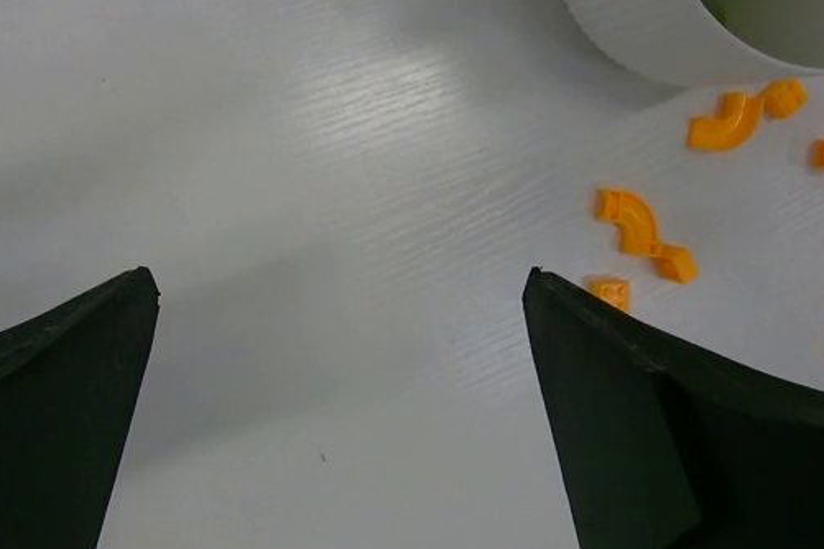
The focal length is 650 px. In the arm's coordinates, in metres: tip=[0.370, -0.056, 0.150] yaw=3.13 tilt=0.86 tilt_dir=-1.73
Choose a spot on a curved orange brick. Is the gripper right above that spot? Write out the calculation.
Curved orange brick: pixel (724, 132)
Where the gripper would land: (294, 239)
Error right in the picture ≈ 0.214 m
Error up in the picture ≈ 0.050 m
Picture right, in the arm's axes = (cos(yaw), sin(yaw)) = (cos(3.13), sin(3.13)) = (-1.000, 0.012)
Picture up, in the arm's axes = (-sin(yaw), cos(yaw)) = (-0.012, -1.000)
Move = error right × picture right + error up × picture up = 0.214 × (-1.000, 0.012) + 0.050 × (-0.012, -1.000) = (-0.215, -0.047) m
New position = tip + move = (0.370, -0.056) + (-0.215, -0.047) = (0.155, -0.103) m
Distance to move = √((-0.215)² + (-0.047)²) = 0.220 m
Lined up (within 0.02 m)? 0.220 ≥ 0.02, so no
